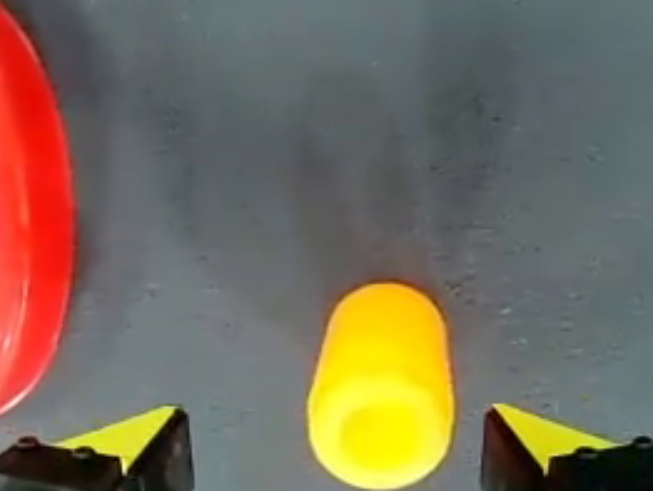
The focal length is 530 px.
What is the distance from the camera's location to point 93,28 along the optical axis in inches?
5.57

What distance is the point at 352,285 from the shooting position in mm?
144

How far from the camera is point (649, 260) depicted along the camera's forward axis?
0.13 m

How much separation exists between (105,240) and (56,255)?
0.66 inches

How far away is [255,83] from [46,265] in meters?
0.08

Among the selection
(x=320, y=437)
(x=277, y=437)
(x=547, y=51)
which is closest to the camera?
(x=320, y=437)

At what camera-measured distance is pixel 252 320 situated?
0.15 m

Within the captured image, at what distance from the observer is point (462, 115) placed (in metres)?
0.13

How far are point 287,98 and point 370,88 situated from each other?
2.2 cm

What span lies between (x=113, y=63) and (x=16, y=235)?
58 millimetres

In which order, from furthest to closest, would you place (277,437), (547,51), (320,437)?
1. (277,437)
2. (547,51)
3. (320,437)

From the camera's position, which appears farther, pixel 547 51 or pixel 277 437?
pixel 277 437

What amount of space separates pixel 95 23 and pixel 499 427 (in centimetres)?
15.4

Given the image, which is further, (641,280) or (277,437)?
(277,437)

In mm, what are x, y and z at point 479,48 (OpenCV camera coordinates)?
(40, -52, 128)

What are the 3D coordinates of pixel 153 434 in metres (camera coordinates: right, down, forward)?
(-0.032, 0.035, 0.090)

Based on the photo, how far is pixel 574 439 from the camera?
0.274ft

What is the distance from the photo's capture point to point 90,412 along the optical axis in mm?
166

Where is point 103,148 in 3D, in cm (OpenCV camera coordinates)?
(-6.8, -2.9, 14.8)

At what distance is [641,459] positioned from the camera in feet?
0.23

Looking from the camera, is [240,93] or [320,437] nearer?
[320,437]

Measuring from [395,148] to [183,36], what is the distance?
68 millimetres

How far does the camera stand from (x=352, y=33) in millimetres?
132
